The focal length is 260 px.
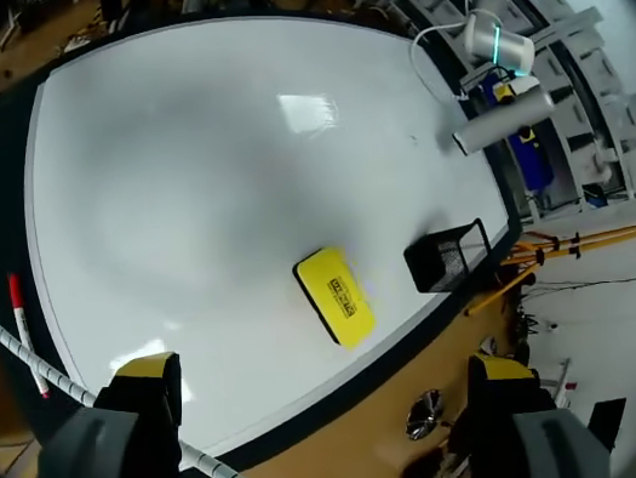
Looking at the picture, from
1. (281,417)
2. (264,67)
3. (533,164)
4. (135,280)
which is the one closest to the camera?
(135,280)

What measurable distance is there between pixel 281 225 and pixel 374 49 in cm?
45.5

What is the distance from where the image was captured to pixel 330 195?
31.5 centimetres

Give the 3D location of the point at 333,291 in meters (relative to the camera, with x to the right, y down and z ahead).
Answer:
(0.016, 0.055, 0.265)

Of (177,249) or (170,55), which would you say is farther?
(170,55)

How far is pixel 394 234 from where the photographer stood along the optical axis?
34.8 centimetres

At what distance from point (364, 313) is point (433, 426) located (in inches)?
64.20

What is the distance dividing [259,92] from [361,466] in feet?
5.614

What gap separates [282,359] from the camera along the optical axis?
25.4cm

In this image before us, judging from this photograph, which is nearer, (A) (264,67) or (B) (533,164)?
(A) (264,67)

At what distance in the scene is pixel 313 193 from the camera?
0.306 meters

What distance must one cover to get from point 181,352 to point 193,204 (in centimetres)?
15.2

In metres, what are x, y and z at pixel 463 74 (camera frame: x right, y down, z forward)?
(1.092, -1.269, 1.416)

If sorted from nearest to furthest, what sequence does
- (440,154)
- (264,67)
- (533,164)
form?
(264,67) → (440,154) → (533,164)

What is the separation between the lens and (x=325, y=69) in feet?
1.170

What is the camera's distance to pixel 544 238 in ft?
4.852

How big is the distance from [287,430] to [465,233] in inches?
12.53

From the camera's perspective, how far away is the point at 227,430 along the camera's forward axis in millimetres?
208

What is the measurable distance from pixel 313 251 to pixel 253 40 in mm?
350

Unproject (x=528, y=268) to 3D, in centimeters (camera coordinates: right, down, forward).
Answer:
(143.4, 18.7, 129.4)

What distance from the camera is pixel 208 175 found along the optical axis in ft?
0.840

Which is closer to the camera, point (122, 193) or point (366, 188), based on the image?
point (122, 193)

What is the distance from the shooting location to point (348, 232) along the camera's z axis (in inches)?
12.46
